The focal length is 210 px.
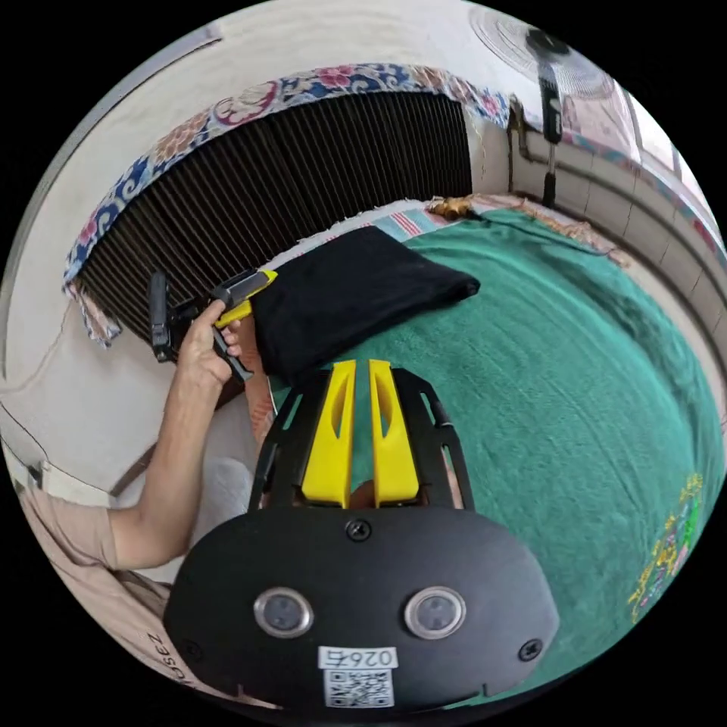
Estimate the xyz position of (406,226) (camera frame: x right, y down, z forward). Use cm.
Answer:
(28.6, -93.8, 117.9)

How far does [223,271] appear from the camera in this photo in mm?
1175

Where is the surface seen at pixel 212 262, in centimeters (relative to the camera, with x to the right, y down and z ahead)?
(-99.3, -71.5, 109.0)

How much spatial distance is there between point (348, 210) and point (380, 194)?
0.942ft

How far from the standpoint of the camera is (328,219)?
130.5 cm

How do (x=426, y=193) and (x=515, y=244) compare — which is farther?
(x=426, y=193)

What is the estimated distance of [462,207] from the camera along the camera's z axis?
1091 millimetres

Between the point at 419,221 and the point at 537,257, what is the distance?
79.6 cm

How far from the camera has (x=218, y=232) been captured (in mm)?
988

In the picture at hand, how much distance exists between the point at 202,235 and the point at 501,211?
1.936m

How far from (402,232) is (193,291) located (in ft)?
4.779

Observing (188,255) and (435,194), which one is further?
(435,194)

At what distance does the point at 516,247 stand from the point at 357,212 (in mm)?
1137

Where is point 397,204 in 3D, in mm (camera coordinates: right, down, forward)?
(278, -1326, 1377)

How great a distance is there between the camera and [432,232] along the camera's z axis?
1055 mm

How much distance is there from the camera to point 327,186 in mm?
1111

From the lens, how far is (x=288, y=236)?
1261mm

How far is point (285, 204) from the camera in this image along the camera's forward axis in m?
1.083

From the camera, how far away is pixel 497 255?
0.778 meters

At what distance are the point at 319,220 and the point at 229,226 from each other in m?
0.620
